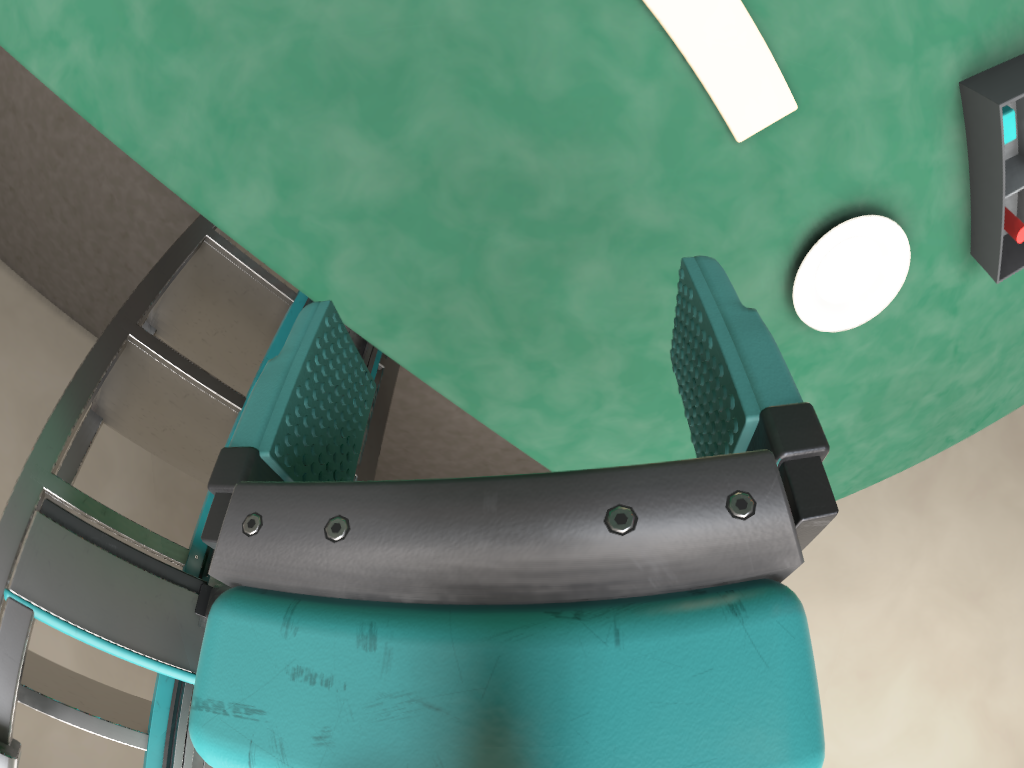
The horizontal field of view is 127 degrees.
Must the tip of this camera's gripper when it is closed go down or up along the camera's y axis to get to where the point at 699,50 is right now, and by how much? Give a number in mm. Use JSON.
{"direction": "up", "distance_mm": 171}

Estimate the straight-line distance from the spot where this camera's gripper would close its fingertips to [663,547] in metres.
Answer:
0.085

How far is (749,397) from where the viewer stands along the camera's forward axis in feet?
0.259

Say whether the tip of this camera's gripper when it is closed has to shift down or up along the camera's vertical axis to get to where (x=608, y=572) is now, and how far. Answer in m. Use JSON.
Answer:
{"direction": "down", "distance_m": 0.041}

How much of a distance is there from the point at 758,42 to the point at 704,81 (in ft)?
0.143

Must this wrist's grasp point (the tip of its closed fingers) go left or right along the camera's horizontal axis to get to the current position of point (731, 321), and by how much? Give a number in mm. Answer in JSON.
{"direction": "right", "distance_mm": 48}

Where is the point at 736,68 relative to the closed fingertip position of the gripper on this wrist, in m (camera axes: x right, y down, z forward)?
(0.131, -0.166, 0.071)

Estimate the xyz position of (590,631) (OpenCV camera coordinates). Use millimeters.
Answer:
(10, 31, 51)

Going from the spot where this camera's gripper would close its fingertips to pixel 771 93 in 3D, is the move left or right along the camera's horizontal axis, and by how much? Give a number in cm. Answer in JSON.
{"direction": "right", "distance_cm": 15.7}

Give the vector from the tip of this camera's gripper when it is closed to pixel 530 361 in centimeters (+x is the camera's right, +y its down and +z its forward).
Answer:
(1.7, -0.3, 27.2)

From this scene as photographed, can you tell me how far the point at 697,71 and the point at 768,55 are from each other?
47 millimetres

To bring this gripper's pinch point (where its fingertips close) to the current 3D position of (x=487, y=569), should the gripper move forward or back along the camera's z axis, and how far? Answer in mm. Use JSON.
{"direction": "back", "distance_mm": 71}

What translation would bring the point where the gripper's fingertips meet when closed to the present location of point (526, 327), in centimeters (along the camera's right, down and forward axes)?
(1.3, -2.9, 24.2)

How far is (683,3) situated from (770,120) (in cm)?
9.2

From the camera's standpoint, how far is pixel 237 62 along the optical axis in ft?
0.659

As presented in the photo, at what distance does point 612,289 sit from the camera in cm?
34.0

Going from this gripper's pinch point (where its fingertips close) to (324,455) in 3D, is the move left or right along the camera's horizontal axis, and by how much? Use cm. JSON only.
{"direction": "left", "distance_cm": 4.7}

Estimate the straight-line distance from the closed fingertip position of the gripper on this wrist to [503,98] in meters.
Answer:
0.181

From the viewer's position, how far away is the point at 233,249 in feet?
2.372

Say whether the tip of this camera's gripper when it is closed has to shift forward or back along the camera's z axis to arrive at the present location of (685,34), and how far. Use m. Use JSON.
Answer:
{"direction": "forward", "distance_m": 0.061}
